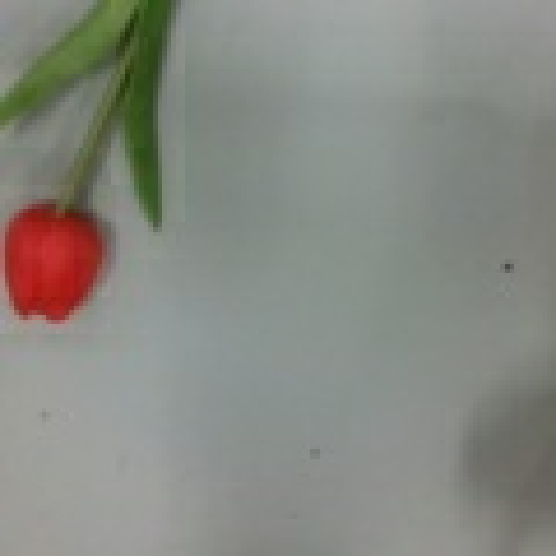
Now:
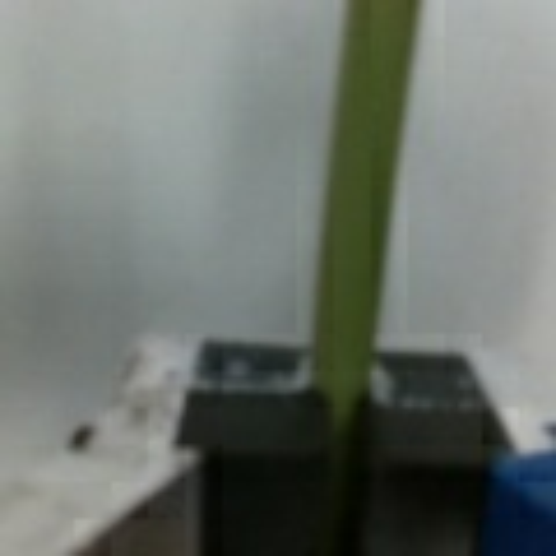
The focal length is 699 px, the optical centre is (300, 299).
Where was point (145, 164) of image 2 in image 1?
out of view
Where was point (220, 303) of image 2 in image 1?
out of view
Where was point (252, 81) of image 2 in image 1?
out of view
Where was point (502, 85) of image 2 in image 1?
out of view
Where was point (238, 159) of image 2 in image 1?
out of view
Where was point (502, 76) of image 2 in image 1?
out of view
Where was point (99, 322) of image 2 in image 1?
out of view
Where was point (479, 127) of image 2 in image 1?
out of view
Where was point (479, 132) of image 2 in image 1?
out of view
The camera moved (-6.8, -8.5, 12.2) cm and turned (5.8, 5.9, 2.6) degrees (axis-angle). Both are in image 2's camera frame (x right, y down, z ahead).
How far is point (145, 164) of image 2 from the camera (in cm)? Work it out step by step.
Match in image 1: out of view, so can't triangulate
Depth by eye ≈ 11.6 cm
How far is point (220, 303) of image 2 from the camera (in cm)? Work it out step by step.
Match in image 1: out of view, so can't triangulate
Depth by eye ≈ 12.4 cm
